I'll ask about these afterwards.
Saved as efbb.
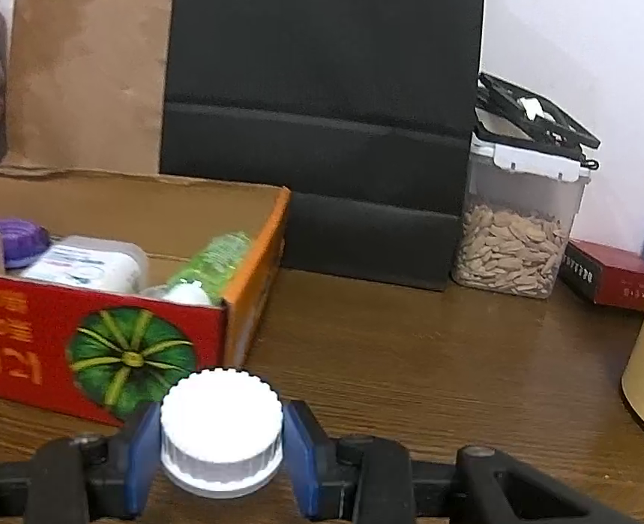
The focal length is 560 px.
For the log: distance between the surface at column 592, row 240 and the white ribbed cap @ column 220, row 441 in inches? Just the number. 21
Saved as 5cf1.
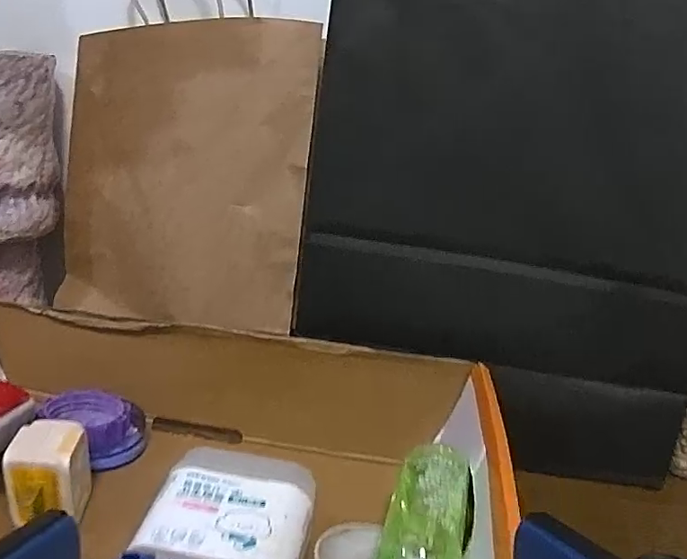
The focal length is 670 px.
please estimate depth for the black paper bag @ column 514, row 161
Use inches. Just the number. 15
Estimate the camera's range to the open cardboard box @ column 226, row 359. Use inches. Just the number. 15
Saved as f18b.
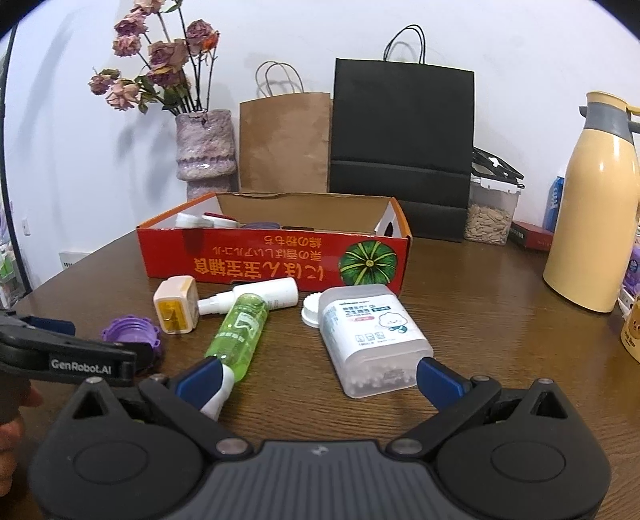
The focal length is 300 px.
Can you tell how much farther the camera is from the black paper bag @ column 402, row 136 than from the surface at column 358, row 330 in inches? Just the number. 10
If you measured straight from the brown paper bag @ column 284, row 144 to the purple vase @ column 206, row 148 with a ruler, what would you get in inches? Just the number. 6
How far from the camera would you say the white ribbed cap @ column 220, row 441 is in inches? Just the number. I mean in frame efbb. 5
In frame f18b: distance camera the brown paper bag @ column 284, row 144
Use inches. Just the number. 21
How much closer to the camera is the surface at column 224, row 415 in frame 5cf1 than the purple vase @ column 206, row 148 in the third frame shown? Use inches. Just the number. 5
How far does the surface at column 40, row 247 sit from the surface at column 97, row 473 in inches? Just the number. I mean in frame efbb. 14
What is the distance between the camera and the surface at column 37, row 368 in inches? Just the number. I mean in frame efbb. 9
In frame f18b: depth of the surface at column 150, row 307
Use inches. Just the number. 11
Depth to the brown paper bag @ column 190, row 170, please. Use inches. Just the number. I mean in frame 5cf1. 17
